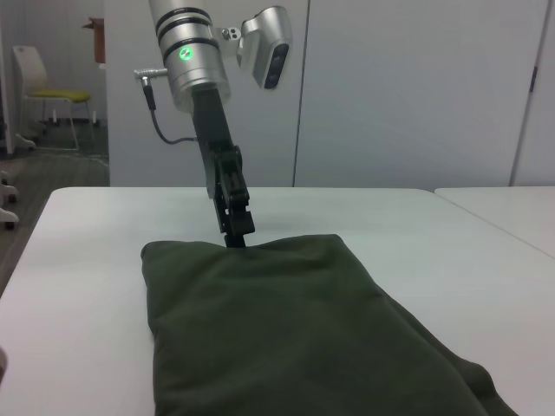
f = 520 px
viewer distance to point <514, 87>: 91 centimeters
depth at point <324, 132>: 99 centimeters
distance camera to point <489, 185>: 97 centimeters
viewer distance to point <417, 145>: 97 centimeters
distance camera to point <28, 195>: 279 centimeters
